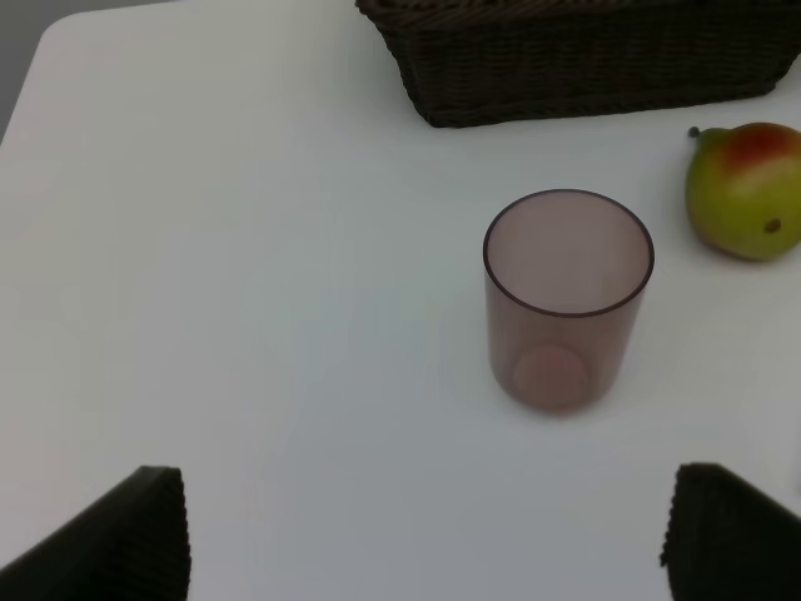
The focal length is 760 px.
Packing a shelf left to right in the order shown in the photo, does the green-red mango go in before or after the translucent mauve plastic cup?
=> after
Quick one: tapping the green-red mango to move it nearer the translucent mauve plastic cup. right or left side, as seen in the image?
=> right
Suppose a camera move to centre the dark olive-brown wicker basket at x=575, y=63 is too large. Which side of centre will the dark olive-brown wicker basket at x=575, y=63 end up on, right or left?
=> left
